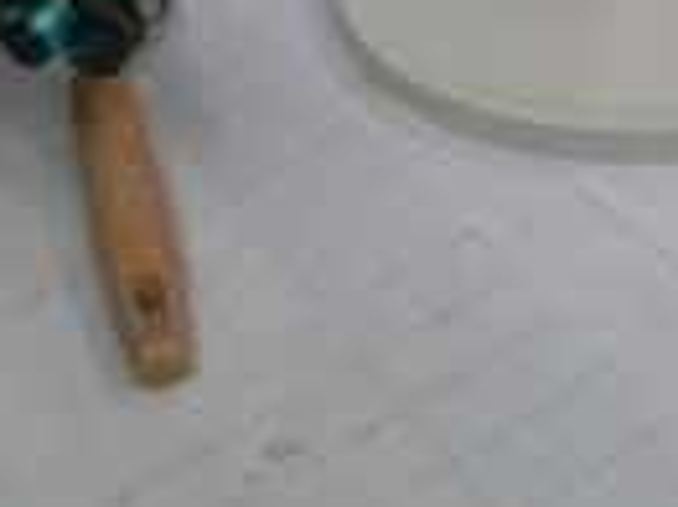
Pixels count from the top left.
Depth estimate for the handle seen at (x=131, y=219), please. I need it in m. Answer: 0.31 m
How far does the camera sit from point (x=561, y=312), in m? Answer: 0.29 m
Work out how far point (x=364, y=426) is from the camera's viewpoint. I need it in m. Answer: 0.28 m
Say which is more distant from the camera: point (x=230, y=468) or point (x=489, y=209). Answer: Point (x=489, y=209)
